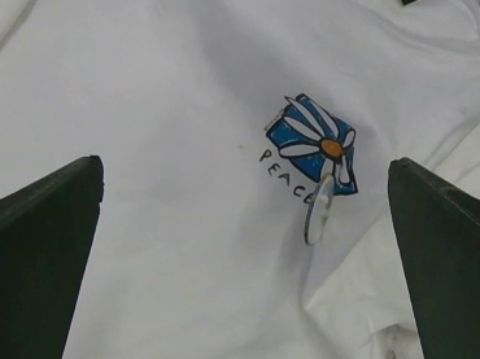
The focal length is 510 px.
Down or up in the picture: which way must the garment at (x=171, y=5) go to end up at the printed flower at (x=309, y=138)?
Down.
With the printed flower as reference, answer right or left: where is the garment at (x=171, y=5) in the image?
Left.
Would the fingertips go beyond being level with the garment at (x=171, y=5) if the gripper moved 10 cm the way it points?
No.
